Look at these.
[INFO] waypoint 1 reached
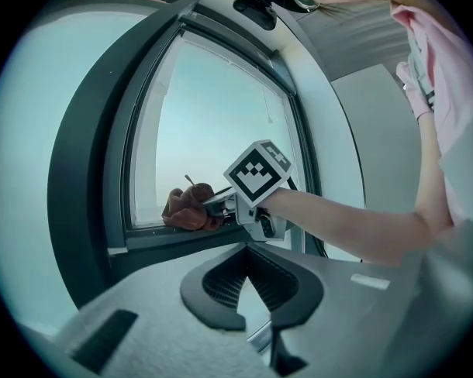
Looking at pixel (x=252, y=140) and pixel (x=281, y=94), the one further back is pixel (x=281, y=94).
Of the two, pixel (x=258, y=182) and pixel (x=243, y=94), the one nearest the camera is pixel (x=258, y=182).
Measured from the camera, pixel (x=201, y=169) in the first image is 326 mm away.
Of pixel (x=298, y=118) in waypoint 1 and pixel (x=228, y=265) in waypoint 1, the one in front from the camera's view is pixel (x=228, y=265) in waypoint 1.
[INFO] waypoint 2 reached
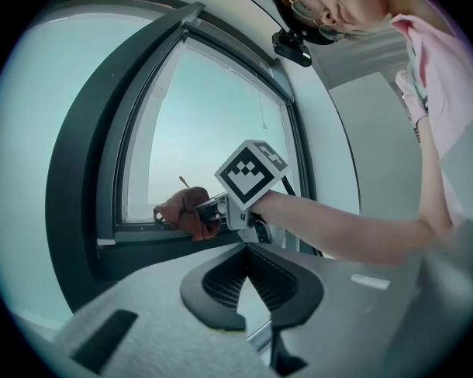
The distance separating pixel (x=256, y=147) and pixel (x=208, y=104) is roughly 374 mm.
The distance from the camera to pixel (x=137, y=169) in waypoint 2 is 233 mm.
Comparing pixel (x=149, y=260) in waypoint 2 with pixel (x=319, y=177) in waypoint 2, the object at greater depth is pixel (x=319, y=177) in waypoint 2.
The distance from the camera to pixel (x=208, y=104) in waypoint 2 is 376 mm.
